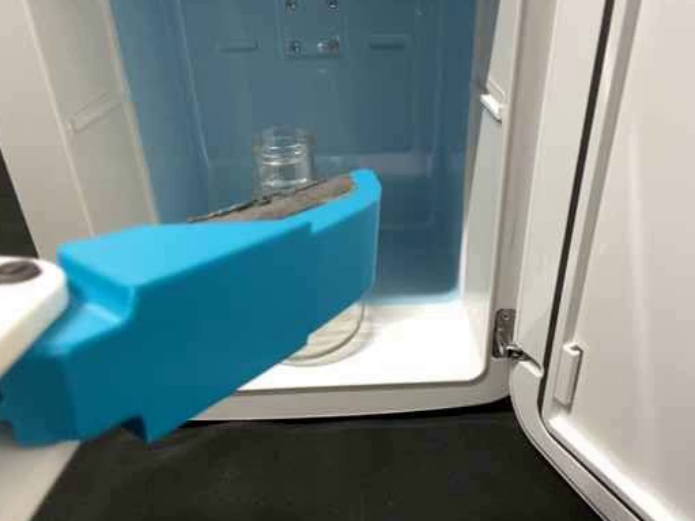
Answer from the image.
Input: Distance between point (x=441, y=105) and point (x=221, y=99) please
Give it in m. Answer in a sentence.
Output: The straight-line distance between point (x=441, y=105) and point (x=221, y=99) is 0.18 meters.
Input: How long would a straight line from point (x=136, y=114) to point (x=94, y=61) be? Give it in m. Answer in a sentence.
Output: The distance separating point (x=136, y=114) and point (x=94, y=61) is roughly 0.05 meters.
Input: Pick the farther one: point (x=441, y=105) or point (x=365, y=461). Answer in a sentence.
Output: Between point (x=441, y=105) and point (x=365, y=461), the more distant from the lens is point (x=441, y=105).
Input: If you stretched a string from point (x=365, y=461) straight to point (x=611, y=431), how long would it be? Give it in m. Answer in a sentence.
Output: From point (x=365, y=461) to point (x=611, y=431) it is 0.14 meters.
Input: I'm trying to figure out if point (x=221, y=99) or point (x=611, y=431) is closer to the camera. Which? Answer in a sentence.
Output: Looking at point (x=221, y=99) and point (x=611, y=431), what sits nearer the lens is point (x=611, y=431).
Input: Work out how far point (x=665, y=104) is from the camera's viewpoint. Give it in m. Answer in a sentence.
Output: Point (x=665, y=104) appears at a camera distance of 0.22 meters.
